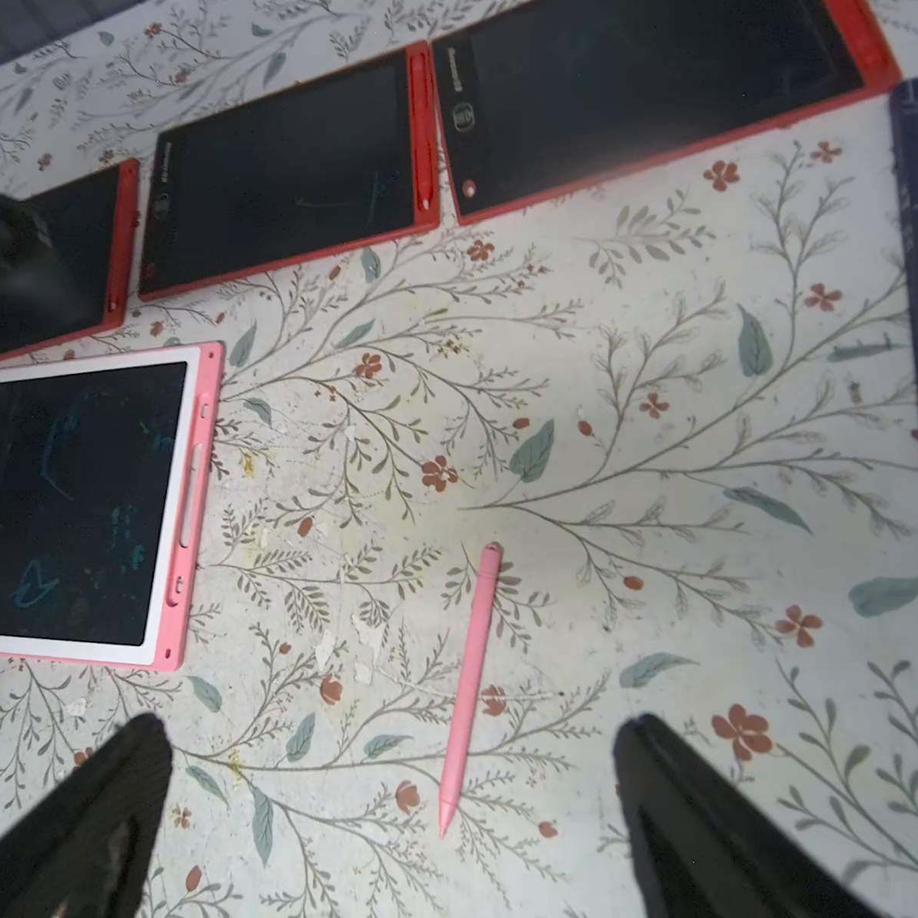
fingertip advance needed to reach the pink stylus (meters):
0.102
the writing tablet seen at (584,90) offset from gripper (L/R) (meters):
0.104 right
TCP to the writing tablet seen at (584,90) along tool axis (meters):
0.294
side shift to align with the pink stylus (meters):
0.029 right
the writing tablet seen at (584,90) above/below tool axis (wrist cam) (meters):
0.129 up
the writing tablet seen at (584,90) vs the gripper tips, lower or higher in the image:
higher
